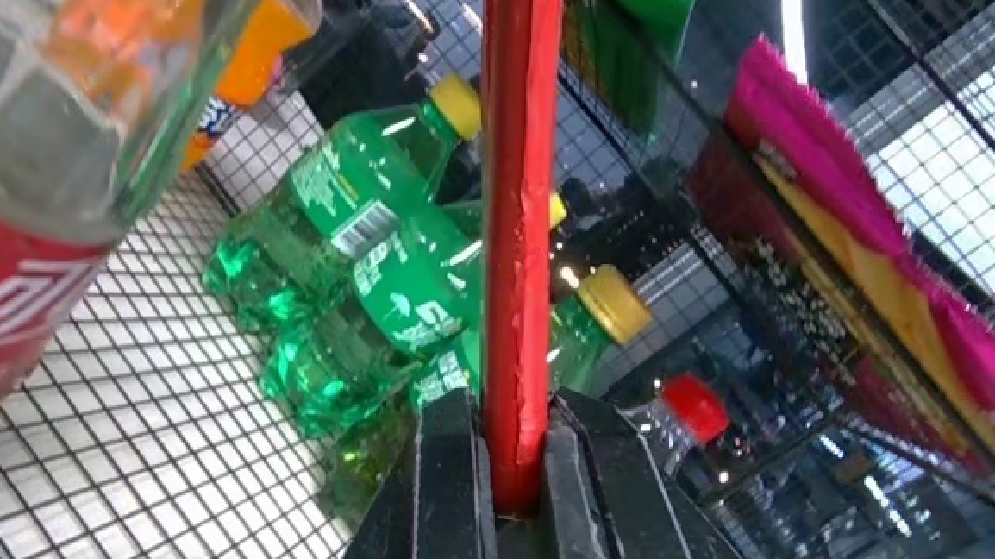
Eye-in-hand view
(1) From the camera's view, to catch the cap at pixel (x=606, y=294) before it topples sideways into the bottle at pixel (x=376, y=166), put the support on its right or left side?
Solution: left
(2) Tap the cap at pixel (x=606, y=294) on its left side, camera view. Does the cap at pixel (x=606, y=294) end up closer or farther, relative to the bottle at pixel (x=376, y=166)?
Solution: farther
